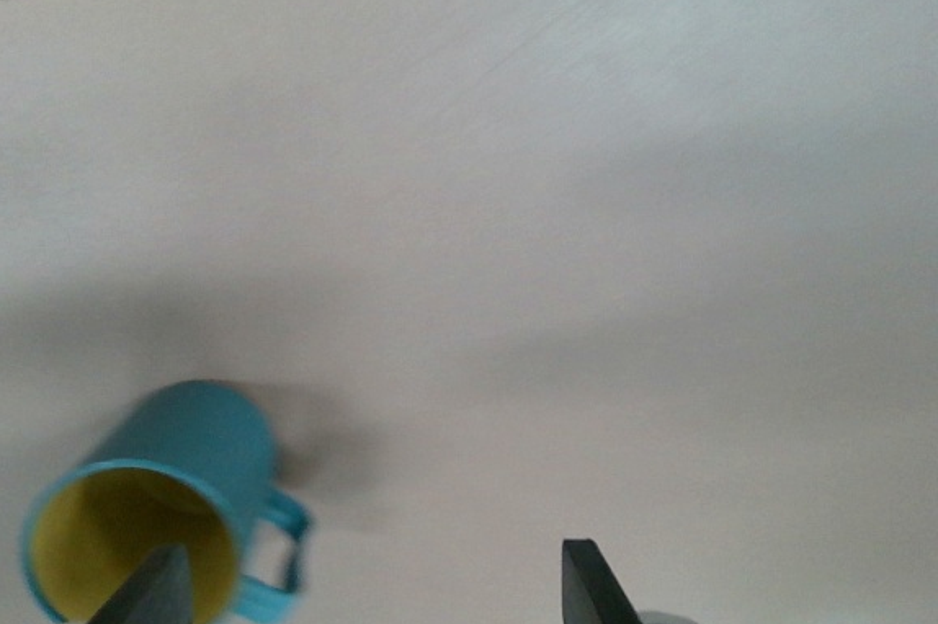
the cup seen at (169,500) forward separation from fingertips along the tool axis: 5.2 inches
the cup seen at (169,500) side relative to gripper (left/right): Left
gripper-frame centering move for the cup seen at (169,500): Left: 4.2 inches and down: 1.6 inches
